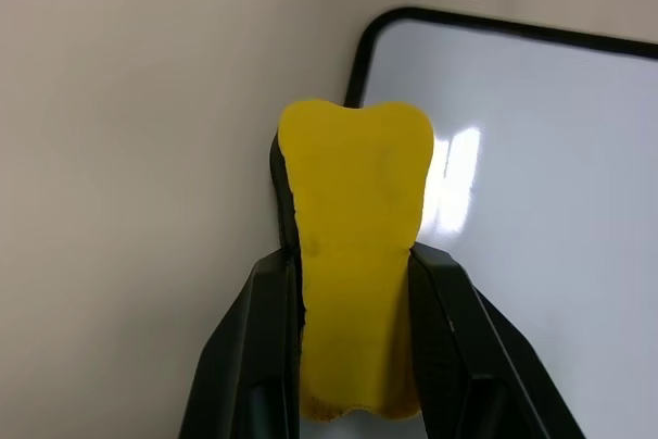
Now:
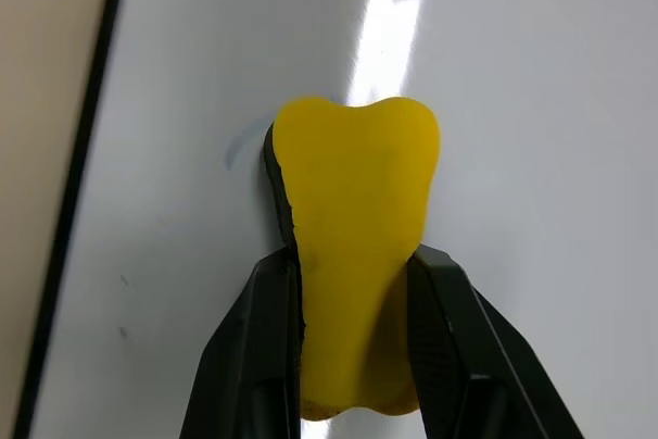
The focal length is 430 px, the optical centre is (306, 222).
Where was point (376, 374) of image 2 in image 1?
moved
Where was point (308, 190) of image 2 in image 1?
moved
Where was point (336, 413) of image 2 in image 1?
on the gripper
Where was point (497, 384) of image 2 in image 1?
on the gripper
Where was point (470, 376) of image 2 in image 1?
on the gripper
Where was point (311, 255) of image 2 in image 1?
moved
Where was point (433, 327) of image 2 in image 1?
on the gripper
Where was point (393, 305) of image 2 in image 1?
moved
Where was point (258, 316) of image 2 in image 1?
on the gripper
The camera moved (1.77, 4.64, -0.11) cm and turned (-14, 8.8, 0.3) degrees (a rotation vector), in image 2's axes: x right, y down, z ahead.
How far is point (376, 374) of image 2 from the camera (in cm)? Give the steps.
Match in image 1: it moved, so can't triangulate
Estimated depth ~ 8.9 cm
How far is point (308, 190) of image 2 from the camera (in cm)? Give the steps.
Match in image 1: it moved, so can't triangulate
Estimated depth ~ 8.6 cm
